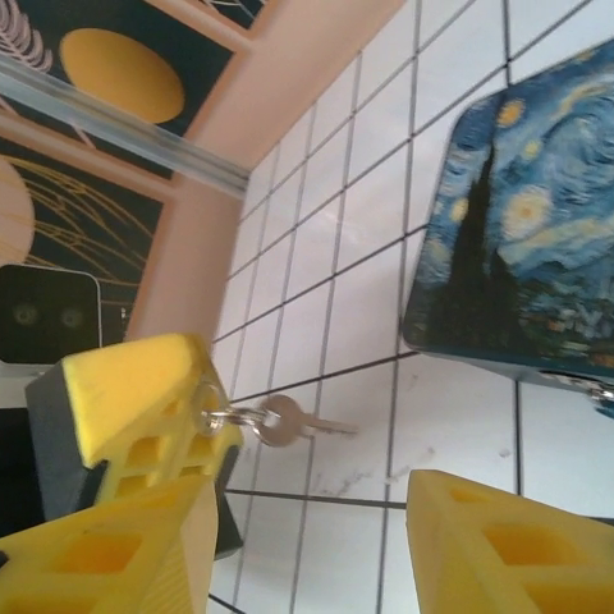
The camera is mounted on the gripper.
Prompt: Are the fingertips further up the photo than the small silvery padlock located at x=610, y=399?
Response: No.

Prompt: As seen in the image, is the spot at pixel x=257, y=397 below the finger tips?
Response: No.

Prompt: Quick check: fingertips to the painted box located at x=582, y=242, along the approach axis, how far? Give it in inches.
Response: Roughly 4 in.

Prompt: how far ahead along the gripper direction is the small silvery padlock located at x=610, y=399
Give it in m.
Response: The small silvery padlock located at x=610, y=399 is 0.08 m ahead.

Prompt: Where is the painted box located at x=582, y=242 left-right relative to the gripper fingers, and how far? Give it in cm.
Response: Roughly 10 cm to the right for the painted box located at x=582, y=242.

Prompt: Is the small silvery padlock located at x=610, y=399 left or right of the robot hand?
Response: Right, as far as I can tell.

